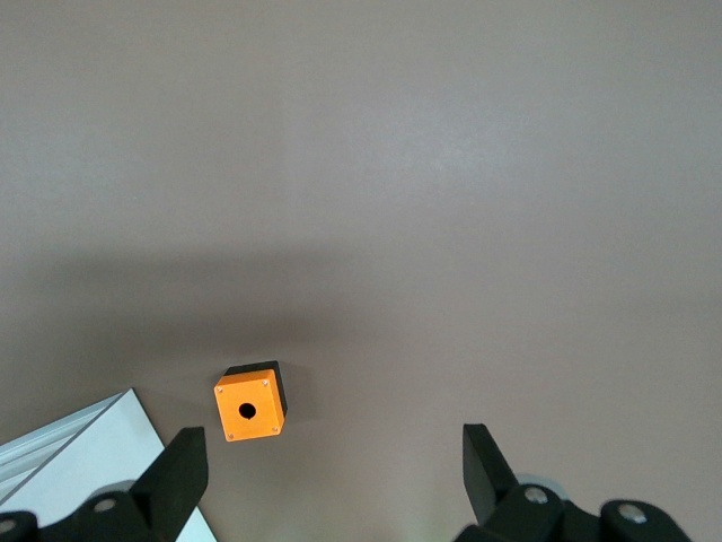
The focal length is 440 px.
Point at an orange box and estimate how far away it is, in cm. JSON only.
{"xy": [249, 392], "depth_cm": 55.4}
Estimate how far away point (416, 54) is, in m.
0.54
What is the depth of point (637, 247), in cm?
58.2
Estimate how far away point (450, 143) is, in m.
0.56
